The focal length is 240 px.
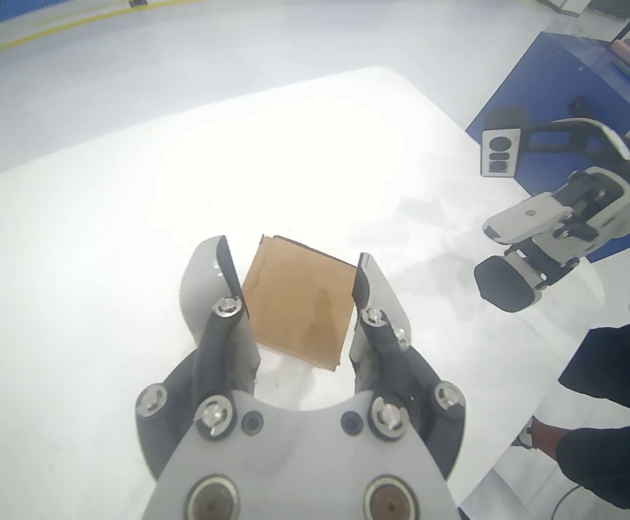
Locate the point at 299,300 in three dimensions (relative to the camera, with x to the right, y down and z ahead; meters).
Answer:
(-0.005, 0.031, 0.180)

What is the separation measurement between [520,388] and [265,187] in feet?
1.302

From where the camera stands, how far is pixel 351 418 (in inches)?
2.38

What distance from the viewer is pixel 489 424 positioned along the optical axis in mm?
236

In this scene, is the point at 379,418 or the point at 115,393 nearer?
the point at 379,418

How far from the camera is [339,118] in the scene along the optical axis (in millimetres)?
392

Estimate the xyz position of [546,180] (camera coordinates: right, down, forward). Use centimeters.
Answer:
(48.2, -15.9, 43.8)

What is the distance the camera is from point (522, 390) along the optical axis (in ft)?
0.834

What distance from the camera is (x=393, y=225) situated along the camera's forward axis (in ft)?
1.051

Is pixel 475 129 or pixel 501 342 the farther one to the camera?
pixel 475 129

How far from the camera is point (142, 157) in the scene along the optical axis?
0.997 ft

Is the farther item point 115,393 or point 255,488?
point 115,393

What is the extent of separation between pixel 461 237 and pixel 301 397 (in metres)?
0.297

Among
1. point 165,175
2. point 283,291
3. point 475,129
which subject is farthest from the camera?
point 475,129

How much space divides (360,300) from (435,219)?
29.0 cm

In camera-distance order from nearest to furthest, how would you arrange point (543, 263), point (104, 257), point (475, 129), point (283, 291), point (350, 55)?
point (283, 291)
point (543, 263)
point (104, 257)
point (475, 129)
point (350, 55)

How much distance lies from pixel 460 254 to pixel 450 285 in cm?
5.3

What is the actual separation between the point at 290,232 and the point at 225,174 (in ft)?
0.402

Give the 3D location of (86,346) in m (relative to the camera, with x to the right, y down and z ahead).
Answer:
(-0.214, 0.085, 0.216)

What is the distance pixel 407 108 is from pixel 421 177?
0.169 m

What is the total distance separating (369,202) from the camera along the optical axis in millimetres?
331

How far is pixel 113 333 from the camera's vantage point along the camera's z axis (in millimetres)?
224

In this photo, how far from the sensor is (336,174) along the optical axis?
34.3 cm
